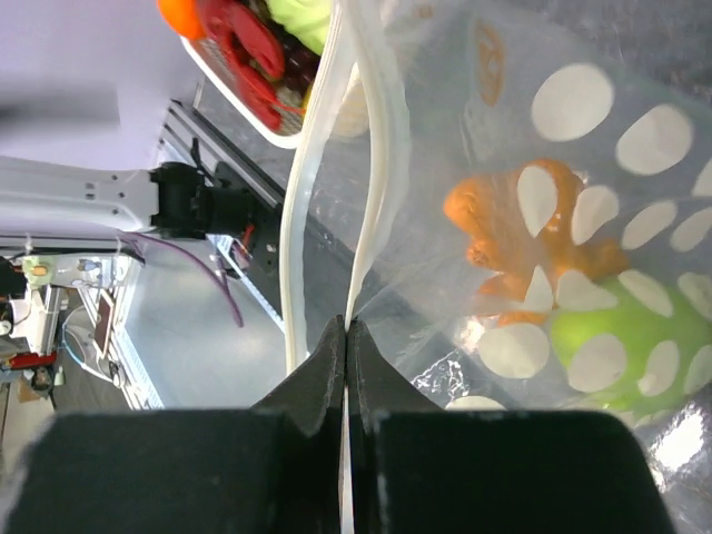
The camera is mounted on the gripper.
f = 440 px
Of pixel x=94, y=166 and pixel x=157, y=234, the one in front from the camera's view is pixel x=157, y=234.
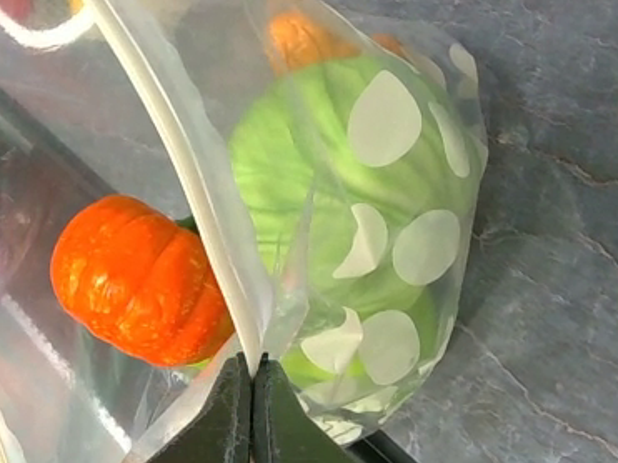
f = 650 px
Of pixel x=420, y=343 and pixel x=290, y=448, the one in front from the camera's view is pixel x=290, y=448.
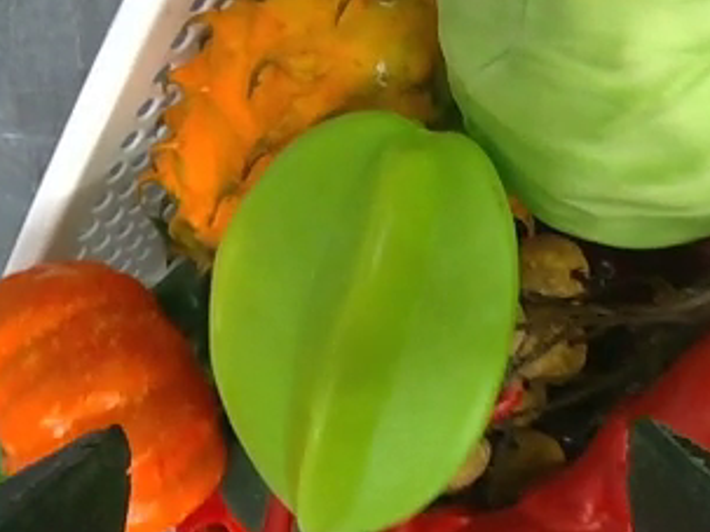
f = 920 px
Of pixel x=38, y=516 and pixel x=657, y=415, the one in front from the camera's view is pixel x=38, y=516.
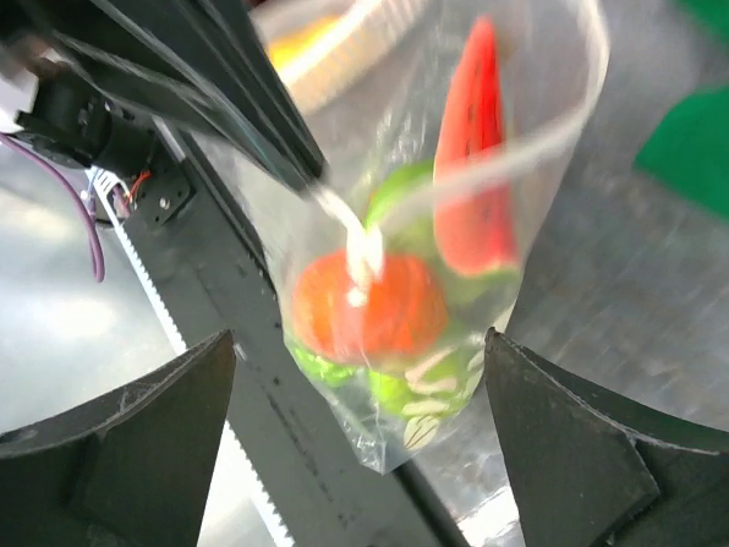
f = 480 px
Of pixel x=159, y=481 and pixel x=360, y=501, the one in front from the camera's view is pixel x=159, y=481.
